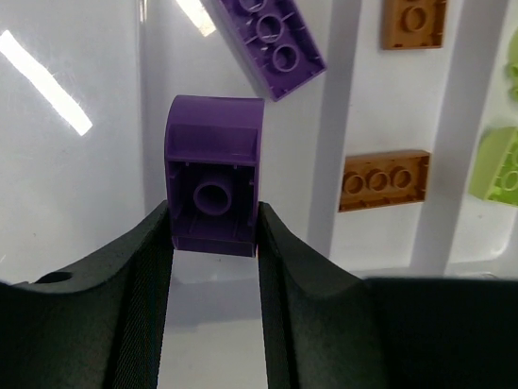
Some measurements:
If the robot grabbed the lime green lego at (503,171) when it meant to grab the purple lego at (211,133), did it err to the right or left?
a. left b. right
=> b
With zero at the image's left edge, would a horizontal ruler reading at the lime green lego at (503,171) exceed one at the purple lego at (211,133)?
a. no b. yes
=> b
